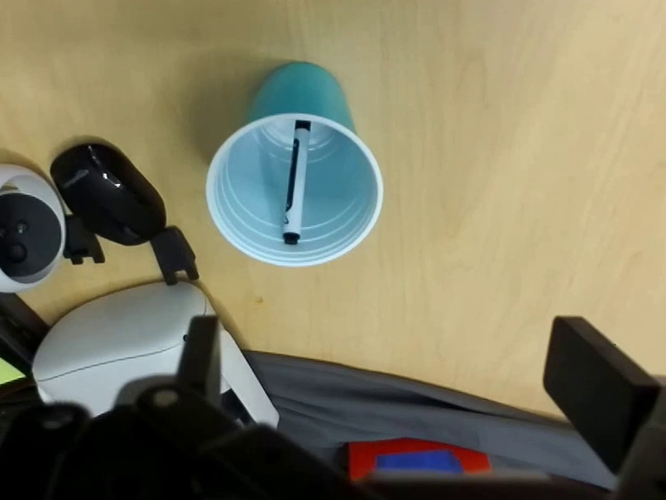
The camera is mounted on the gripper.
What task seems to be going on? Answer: A marker is being put into or taken out of a teal cup.
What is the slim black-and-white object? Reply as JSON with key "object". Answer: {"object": "marker"}
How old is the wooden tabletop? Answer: Can't tell from the photo.
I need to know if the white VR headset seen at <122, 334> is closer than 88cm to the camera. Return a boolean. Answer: True
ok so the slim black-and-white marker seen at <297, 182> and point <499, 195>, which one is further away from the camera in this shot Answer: Point <499, 195>.
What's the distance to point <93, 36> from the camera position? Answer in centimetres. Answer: 39.3cm.
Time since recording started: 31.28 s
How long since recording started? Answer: 31.28 s
